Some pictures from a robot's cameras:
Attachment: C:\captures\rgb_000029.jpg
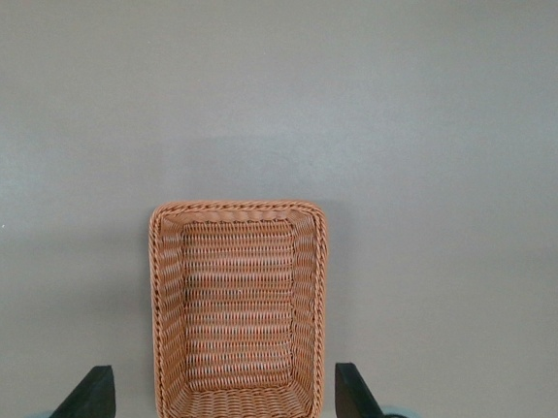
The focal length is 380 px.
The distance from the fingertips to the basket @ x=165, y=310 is 0.389 metres.
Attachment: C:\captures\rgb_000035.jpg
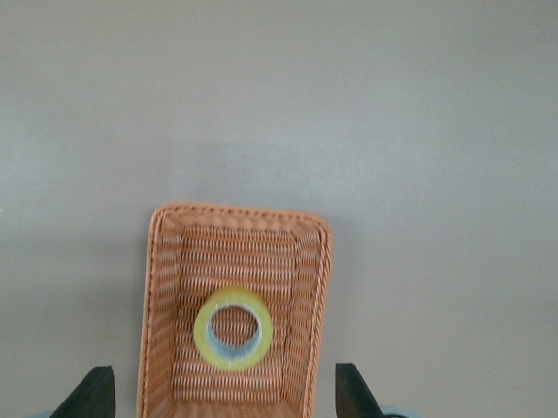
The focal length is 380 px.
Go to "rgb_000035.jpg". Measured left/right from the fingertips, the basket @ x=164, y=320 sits 0.106 metres to the left.
